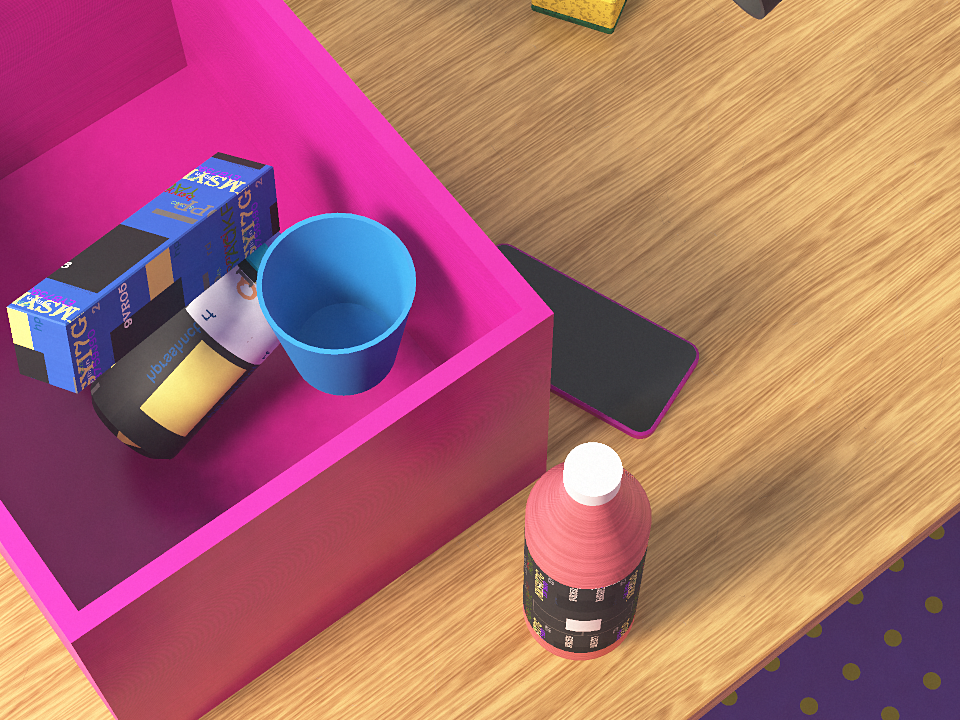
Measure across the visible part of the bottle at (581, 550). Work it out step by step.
Physical size ≈ 6.6 cm
Opposite edges: (524, 541), (644, 561)
Size in pixels = sqrt((644 - 524)^2 + (561 - 541)^2) = 122 px
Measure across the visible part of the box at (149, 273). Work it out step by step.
Physical size ≈ 5.6 cm
Opposite edges: (115, 228), (177, 311)
Size in pixels = sqrt((177 - 115)^2 + (311 - 228)^2) = 104 px
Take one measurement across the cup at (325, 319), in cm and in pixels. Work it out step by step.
Physical size ≈ 10.0 cm
Opposite edges: (307, 380), (356, 215)
Size in pixels = sqrt((356 - 307)^2 + (380 - 215)^2) = 172 px
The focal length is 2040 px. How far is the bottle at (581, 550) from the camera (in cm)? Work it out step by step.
Distance = focal length * physical size / size in pixels = 2040 * 6.6 / 122 = 110.4 cm
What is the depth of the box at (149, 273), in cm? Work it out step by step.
Distance = focal length * physical size / size in pixels = 2040 * 5.6 / 104 = 109.8 cm
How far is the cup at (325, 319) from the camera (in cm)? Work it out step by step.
Distance = focal length * physical size / size in pixels = 2040 * 10.0 / 172 = 118.6 cm
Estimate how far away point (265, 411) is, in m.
1.290
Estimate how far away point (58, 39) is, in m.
1.291
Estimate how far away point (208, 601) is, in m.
1.073
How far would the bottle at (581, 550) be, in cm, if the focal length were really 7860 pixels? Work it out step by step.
Distance = focal length * physical size / size in pixels = 7860 * 6.6 / 122 = 425.2 cm
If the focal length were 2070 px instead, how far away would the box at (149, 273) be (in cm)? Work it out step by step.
Distance = focal length * physical size / size in pixels = 2070 * 5.6 / 104 = 111.5 cm
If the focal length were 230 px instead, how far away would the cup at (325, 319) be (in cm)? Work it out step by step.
Distance = focal length * physical size / size in pixels = 230 * 10.0 / 172 = 13.4 cm
